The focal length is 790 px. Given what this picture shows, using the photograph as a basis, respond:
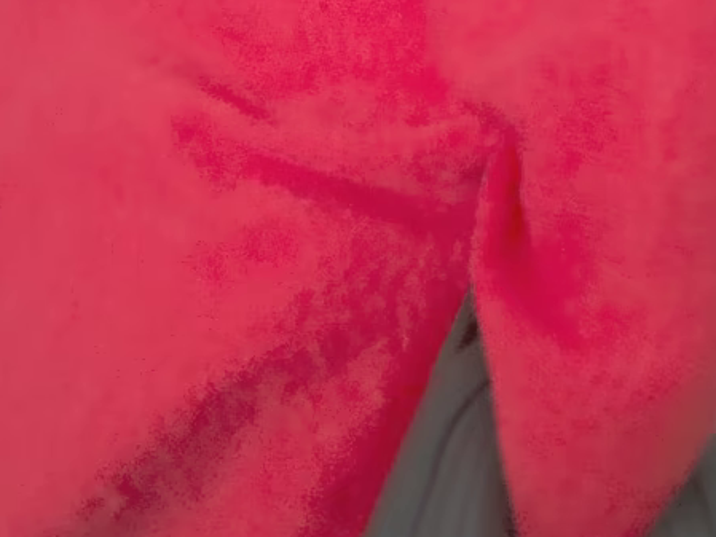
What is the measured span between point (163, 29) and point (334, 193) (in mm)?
56

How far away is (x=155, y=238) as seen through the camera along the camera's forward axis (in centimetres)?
17.1

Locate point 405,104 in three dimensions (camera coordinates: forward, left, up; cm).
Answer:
(14.2, -0.8, 3.0)

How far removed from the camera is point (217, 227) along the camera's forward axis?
0.533 feet

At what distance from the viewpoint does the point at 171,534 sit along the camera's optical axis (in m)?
0.17

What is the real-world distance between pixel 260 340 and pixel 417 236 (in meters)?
0.04

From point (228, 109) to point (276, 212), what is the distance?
0.02 meters

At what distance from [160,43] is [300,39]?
0.03 m

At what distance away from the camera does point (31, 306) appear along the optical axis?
7.42 inches

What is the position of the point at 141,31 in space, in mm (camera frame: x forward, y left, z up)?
(176, 45, 51)

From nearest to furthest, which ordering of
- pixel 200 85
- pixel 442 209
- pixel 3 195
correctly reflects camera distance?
pixel 442 209
pixel 200 85
pixel 3 195

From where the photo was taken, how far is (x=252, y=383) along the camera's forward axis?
15.9cm

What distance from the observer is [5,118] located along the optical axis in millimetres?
196

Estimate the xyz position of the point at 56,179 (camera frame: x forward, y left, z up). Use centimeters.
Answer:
(18.6, 6.3, 2.0)

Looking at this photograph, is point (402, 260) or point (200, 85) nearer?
point (402, 260)

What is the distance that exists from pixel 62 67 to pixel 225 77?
4.4 cm

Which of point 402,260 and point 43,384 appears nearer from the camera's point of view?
point 402,260

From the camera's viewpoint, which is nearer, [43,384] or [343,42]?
[343,42]

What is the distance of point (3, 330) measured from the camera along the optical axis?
0.19m

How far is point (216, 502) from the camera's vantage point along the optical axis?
168mm

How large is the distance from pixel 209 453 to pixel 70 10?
0.10 m

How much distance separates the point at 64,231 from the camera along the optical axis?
0.606 feet

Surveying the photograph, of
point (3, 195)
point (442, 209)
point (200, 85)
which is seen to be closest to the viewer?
point (442, 209)
